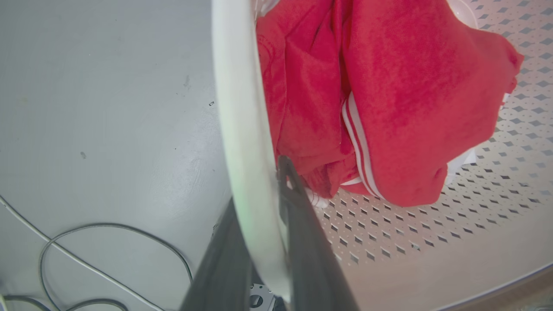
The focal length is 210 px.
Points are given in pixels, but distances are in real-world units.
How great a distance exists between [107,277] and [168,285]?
13.7 cm

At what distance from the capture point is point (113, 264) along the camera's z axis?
0.413 m

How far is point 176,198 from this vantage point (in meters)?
0.395

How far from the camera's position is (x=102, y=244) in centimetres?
40.7

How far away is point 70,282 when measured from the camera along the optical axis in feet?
1.343

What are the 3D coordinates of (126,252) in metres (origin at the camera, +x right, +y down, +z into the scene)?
(-0.296, 0.204, 0.408)

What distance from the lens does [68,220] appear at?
0.393 m

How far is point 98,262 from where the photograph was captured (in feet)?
1.362

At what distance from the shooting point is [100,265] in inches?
16.39

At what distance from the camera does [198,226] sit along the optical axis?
412mm

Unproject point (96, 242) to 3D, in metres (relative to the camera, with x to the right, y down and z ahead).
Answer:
(-0.356, 0.185, 0.406)

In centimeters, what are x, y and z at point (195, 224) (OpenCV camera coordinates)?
(-15.5, 14.8, 41.0)

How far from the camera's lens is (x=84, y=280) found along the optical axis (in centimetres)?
41.5
